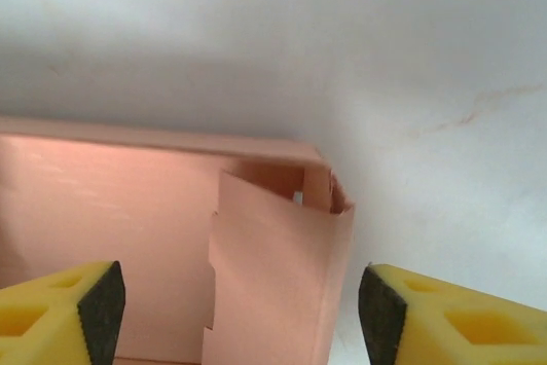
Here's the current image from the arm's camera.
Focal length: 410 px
What's the straight-line gap from fingertip to the box seen at (225, 229)?
A) 1.1 in
B) 1.9 in

B) 1.9 in

